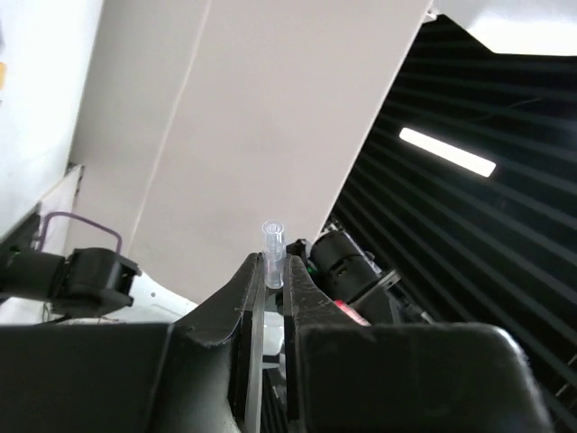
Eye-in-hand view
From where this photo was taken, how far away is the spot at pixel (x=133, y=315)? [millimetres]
About 479 mm.
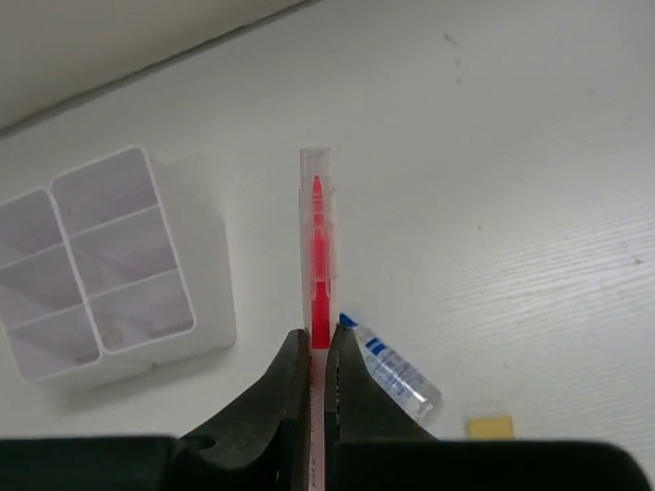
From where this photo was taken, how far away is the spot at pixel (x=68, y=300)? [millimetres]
About 549 mm.
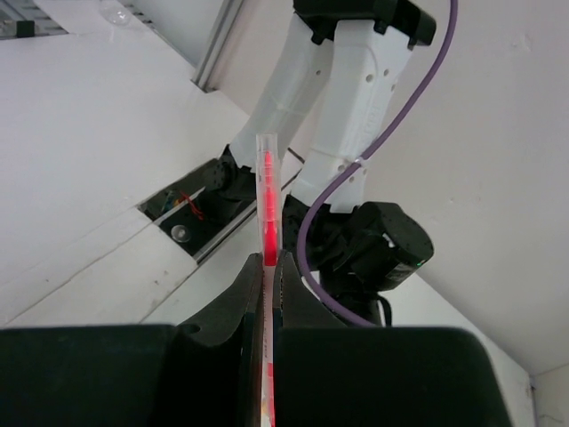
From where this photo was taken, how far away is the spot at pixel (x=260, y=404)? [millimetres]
About 84 mm.
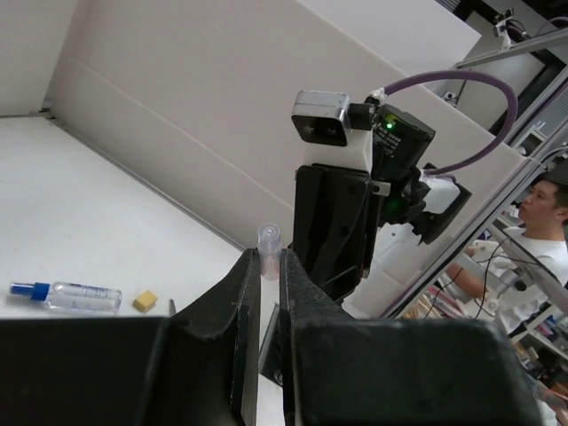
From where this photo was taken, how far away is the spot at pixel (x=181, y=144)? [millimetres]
About 864 mm.
